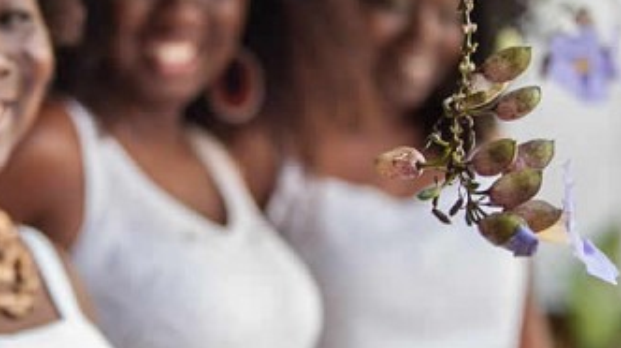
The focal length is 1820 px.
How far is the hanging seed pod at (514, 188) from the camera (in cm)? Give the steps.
Edges: (489, 200), (542, 174)
Real size: about 2.7 cm
Size in the image = sqrt((542 - 489)^2 + (200 - 174)^2) = 59 px
Depth = focal length * real size / size in the image = 1820 * 2.7 / 59 = 83.3 cm
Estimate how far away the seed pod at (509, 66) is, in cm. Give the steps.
Edges: (482, 74), (532, 49)
Real size: about 2.6 cm
Size in the image = sqrt((532 - 482)^2 + (74 - 49)^2) = 56 px
Depth = focal length * real size / size in the image = 1820 * 2.6 / 56 = 84.5 cm
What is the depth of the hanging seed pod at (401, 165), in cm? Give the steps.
Edges: (376, 162), (426, 162)
Real size: about 2.3 cm
Size in the image = 426 - 376 = 50 px
Depth = focal length * real size / size in the image = 1820 * 2.3 / 50 = 83.7 cm
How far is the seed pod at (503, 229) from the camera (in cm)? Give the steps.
Edges: (511, 214), (485, 239)
Real size: about 1.6 cm
Size in the image = sqrt((511 - 485)^2 + (239 - 214)^2) = 36 px
Depth = focal length * real size / size in the image = 1820 * 1.6 / 36 = 80.9 cm
